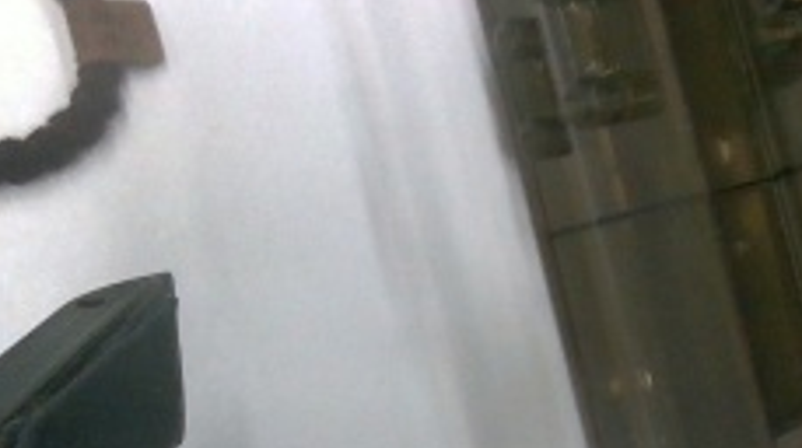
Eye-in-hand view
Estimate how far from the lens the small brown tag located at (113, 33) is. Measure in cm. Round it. 15 cm
